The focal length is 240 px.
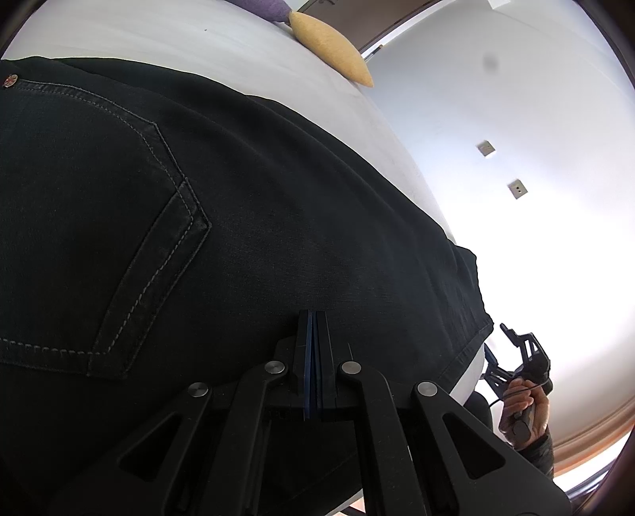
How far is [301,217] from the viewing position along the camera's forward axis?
0.447 ft

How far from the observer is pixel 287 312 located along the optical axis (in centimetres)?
11.1

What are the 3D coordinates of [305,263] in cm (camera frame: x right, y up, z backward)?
(-0.4, -0.2, -12.8)

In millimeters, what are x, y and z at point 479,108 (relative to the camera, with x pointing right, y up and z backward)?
(1285, 1175, -1318)

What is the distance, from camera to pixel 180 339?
7.5 cm

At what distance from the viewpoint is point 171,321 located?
0.245 ft

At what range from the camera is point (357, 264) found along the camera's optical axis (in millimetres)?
154

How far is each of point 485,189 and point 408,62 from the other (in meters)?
1.735

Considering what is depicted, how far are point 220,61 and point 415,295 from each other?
273 millimetres

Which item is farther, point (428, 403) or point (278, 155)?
point (278, 155)

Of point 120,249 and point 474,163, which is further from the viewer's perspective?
point 474,163

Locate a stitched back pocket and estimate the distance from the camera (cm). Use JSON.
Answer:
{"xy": [119, 246], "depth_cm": 6.6}

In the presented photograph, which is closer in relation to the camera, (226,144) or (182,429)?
(182,429)

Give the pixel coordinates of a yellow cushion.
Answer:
(330, 52)

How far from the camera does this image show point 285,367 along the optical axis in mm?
78

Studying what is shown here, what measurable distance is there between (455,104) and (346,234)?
2.128 m

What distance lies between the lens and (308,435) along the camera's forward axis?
0.286ft

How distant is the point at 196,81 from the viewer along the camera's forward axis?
0.114 meters

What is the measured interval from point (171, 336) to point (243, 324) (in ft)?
0.100
